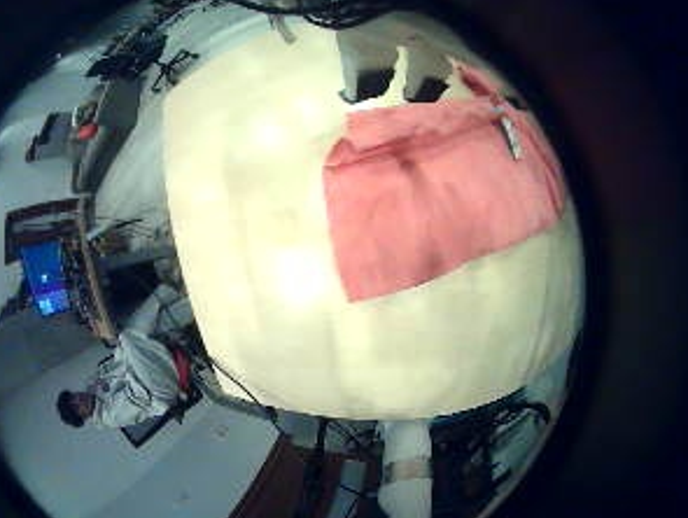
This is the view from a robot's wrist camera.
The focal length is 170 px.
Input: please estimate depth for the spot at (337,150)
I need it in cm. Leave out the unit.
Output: 18.1
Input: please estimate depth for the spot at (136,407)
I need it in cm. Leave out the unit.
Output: 23.7
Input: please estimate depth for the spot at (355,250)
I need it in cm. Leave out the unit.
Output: 18.8
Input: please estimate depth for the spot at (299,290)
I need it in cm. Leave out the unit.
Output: 22.7
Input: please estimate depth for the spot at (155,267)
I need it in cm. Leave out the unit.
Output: 107.4
